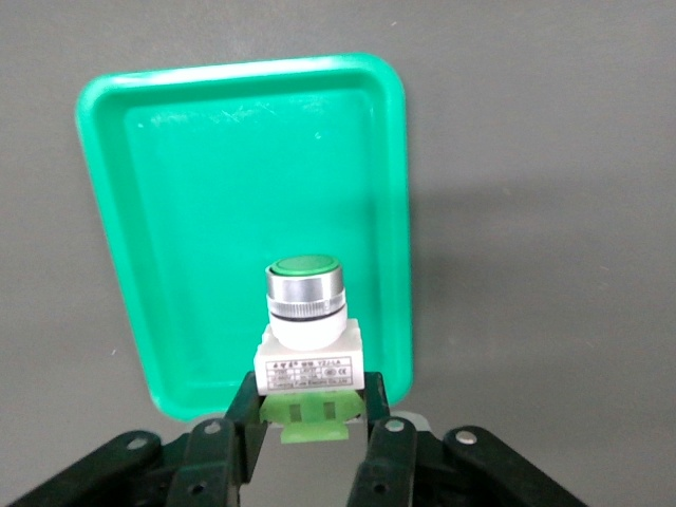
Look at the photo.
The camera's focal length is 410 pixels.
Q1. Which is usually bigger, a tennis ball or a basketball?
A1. A basketball.

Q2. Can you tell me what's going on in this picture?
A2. A black robotic gripper is holding a push-button switch in front of a shallow tray on a plain grey surface.

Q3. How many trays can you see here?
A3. There is one tray.

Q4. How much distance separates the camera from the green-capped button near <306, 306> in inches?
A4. 5.3 in

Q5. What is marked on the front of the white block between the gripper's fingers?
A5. It has a rectangular label with small dark printed writing and symbols.

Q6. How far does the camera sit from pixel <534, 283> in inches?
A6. 16.0 in

